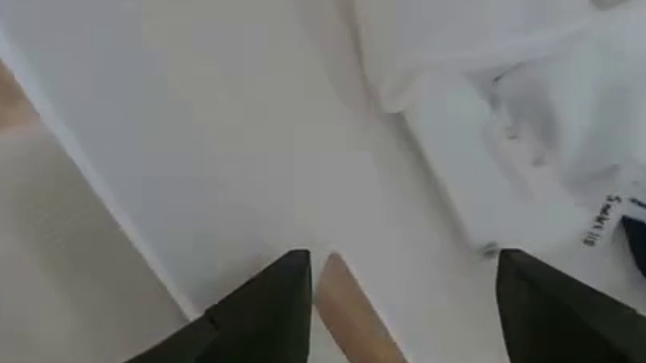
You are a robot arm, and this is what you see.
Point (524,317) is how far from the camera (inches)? 3.5 in
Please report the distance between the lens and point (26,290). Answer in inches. 13.4 in
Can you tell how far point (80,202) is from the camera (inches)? 12.5 in
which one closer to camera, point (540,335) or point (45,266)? Point (540,335)
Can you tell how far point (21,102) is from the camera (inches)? 11.7 in
